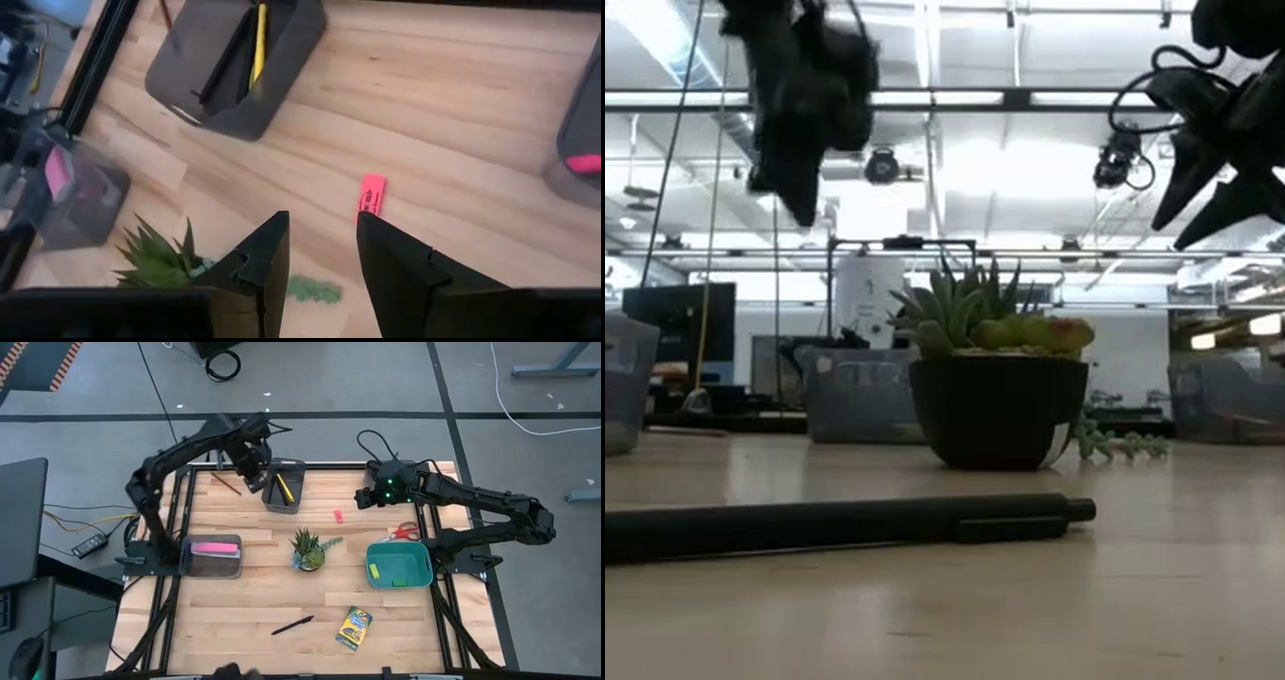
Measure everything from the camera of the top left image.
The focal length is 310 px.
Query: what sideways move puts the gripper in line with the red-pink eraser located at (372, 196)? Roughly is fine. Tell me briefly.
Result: Around 0.06 m right.
